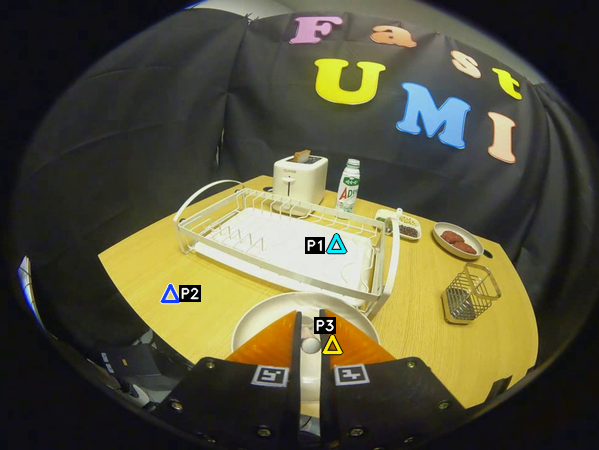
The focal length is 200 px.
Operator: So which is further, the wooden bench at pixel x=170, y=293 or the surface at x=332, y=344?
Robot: The wooden bench at pixel x=170, y=293
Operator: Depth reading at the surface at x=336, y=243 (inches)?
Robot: 18.4 in
